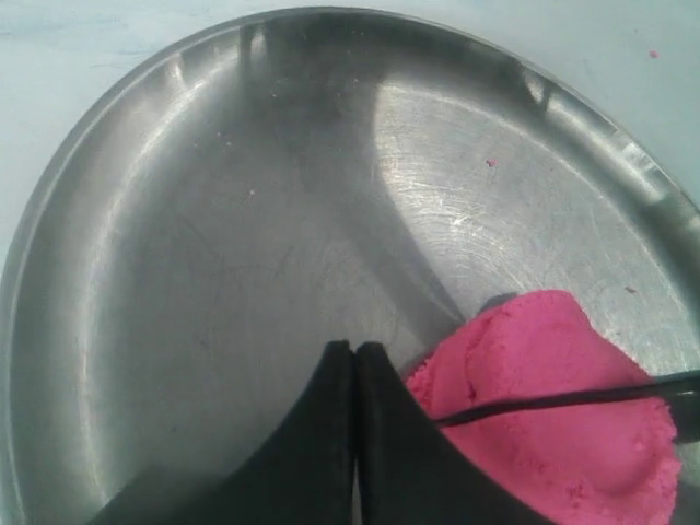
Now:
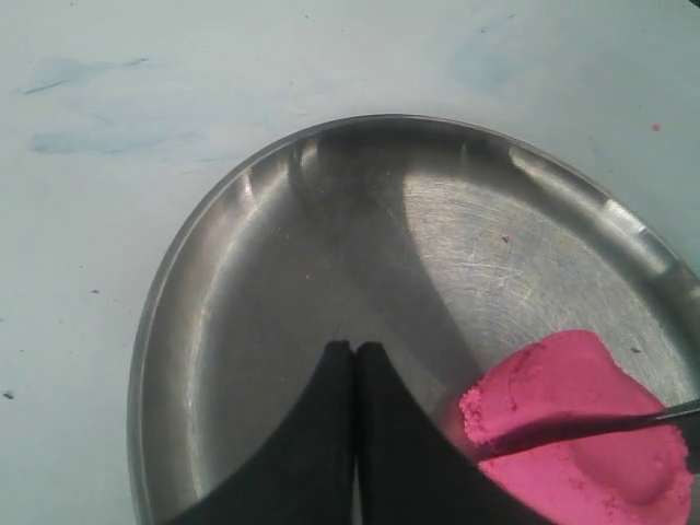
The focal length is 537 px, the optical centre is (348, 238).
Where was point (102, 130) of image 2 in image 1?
out of view
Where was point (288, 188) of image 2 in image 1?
[230, 83]
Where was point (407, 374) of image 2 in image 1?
[368, 310]
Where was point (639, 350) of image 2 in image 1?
[634, 290]
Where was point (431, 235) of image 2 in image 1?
[404, 154]
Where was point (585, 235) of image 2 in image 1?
[580, 164]
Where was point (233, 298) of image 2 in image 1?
[152, 210]
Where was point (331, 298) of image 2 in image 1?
[279, 217]
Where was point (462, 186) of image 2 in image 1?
[443, 100]
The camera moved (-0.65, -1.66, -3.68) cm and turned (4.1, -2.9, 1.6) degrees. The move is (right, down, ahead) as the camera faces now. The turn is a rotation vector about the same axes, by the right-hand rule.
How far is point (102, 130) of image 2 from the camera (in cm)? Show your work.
Match in image 1: out of view, so can't triangulate
Depth: about 22.2 cm
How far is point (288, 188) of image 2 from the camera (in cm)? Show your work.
Match in image 1: (230, 83)
Lens distortion: small
Without the rotation = (230, 83) rotated by (-4.1, 2.9, -1.6) degrees = (256, 128)
Disparity in y = 128 - 188 = -60 px
Pixels from centre = 128 - 238 = -110 px
Depth = (focal length * move down - pixels from centre * move ahead) / disparity = (537 * (-1.66) - (-110) * (-3.68)) / (-60) = (-891.42 - 404.8) / (-60) = -1296.22 / (-60) = 21.6 cm
